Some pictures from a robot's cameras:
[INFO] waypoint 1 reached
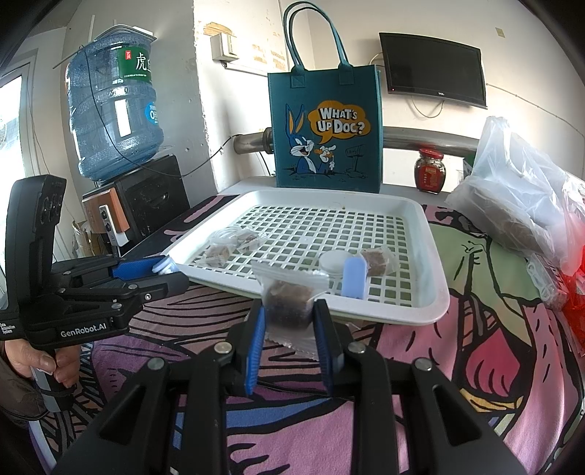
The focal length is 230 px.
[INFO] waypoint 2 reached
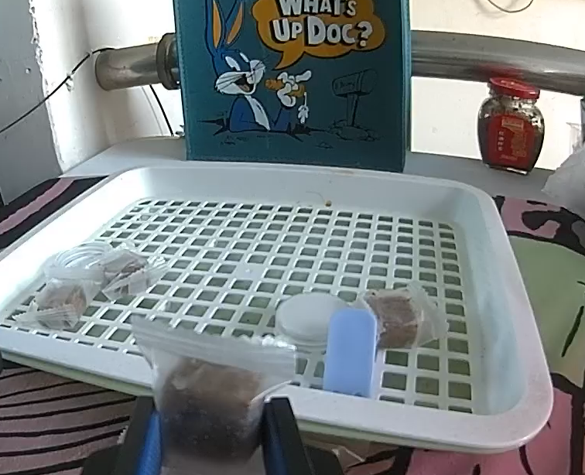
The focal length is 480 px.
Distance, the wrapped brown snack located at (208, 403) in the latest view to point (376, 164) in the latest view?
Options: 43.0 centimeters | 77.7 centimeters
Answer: 43.0 centimeters
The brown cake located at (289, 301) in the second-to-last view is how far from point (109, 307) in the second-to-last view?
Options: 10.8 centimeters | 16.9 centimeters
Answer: 10.8 centimeters
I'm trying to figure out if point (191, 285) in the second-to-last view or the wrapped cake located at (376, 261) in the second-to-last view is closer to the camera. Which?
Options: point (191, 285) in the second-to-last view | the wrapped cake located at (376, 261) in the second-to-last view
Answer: the wrapped cake located at (376, 261) in the second-to-last view
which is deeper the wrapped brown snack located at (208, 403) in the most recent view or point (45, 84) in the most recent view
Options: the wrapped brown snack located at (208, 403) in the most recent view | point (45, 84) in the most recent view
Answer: point (45, 84) in the most recent view
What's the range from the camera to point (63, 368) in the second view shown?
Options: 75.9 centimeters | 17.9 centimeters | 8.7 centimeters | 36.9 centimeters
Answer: 17.9 centimeters
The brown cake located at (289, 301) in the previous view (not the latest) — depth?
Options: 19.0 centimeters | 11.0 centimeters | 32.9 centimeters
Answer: 11.0 centimeters
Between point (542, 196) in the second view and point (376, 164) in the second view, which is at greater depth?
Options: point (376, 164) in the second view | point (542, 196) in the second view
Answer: point (376, 164) in the second view
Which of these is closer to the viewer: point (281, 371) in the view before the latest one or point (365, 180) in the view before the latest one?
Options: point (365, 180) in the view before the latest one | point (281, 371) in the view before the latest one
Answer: point (281, 371) in the view before the latest one
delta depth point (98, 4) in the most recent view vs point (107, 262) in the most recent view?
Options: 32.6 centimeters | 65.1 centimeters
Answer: 32.6 centimeters
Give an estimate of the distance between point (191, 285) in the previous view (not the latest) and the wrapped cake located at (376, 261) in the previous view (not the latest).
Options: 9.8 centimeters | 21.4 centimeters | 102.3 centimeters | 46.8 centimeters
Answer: 21.4 centimeters
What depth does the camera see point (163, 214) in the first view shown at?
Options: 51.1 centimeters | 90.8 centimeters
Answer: 51.1 centimeters
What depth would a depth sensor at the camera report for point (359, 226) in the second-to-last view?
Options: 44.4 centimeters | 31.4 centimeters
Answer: 31.4 centimeters
